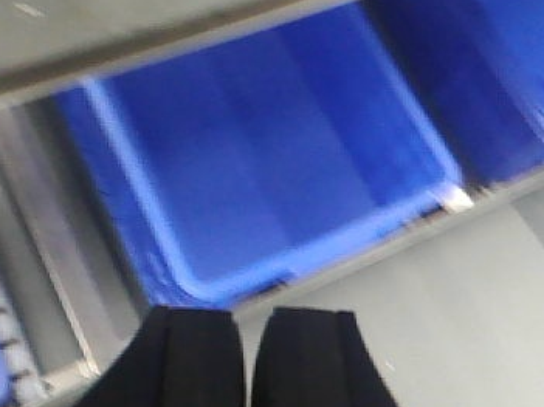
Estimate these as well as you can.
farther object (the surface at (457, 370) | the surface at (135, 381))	The surface at (457, 370).
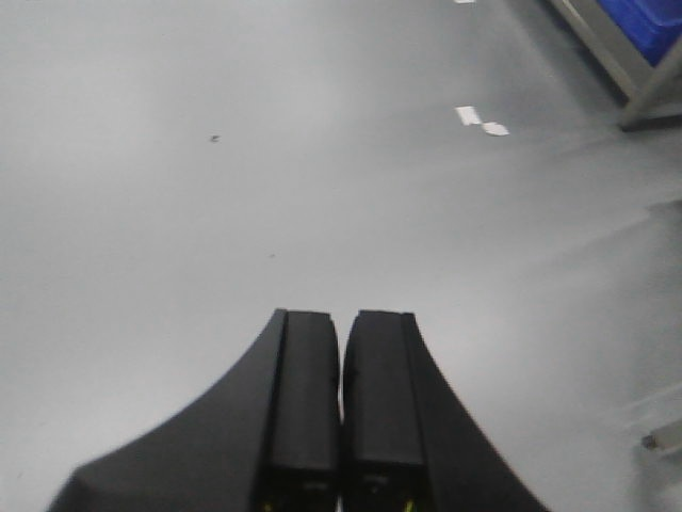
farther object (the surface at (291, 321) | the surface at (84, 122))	The surface at (84, 122).
